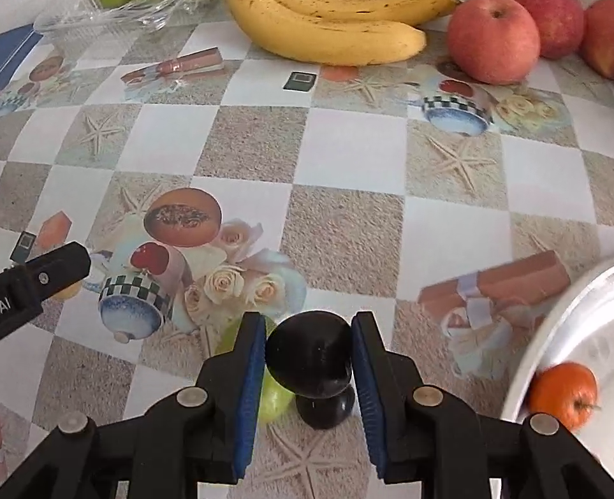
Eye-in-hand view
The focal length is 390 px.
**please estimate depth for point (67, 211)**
approx. 24.7 centimeters

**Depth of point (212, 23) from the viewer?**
approx. 32.8 centimeters

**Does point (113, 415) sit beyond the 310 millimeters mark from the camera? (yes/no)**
no

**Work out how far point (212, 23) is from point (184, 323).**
approx. 28.8 centimeters

